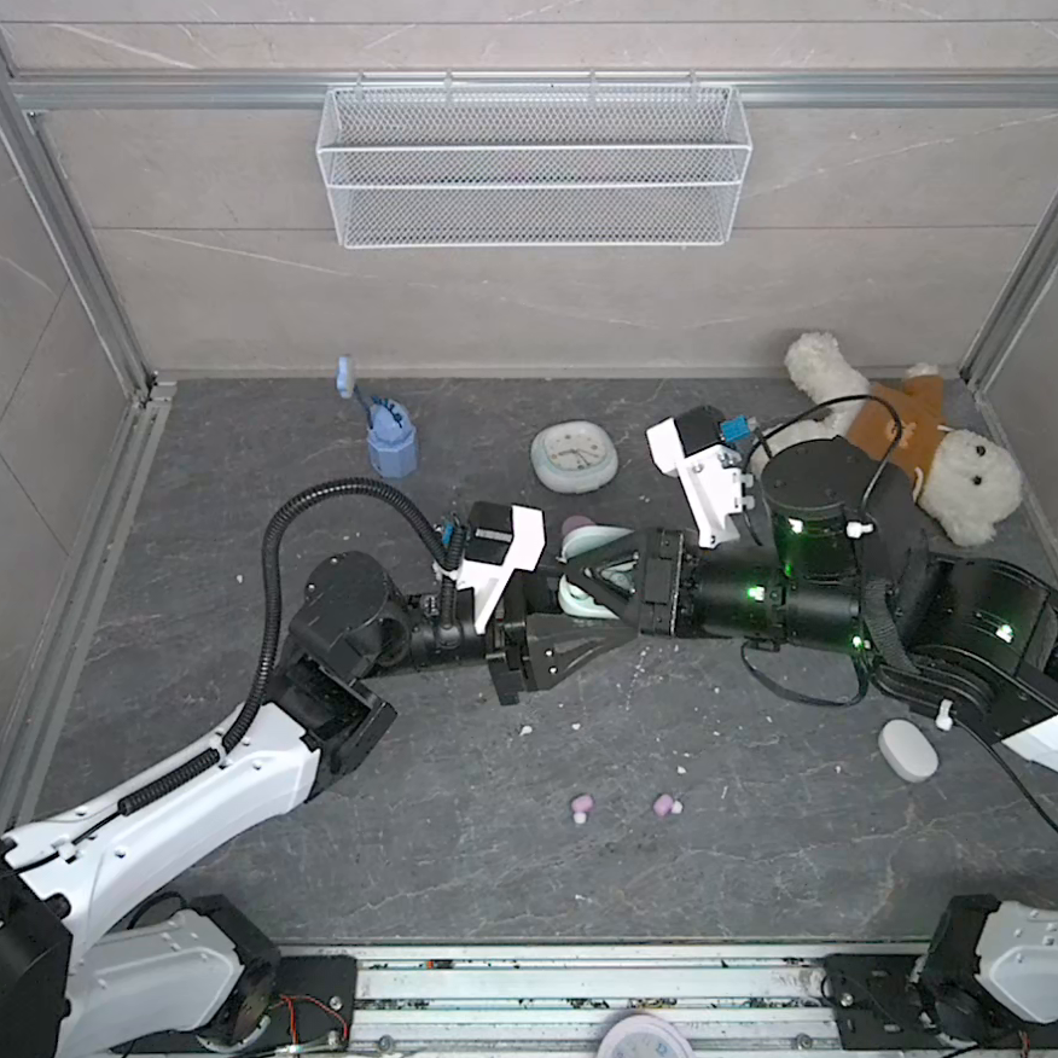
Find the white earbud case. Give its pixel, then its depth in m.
(902, 753), 0.864 m
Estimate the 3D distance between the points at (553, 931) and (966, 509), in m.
0.664
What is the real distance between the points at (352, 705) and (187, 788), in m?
0.126
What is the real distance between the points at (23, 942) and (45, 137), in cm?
87.2
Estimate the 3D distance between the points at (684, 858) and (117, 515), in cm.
77.9
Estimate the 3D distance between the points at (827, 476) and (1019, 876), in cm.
62.1
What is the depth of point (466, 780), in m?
0.876
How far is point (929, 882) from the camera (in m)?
0.820
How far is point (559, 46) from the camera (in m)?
0.911
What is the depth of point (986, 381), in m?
1.265
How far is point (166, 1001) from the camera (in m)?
0.580
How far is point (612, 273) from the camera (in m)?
1.145
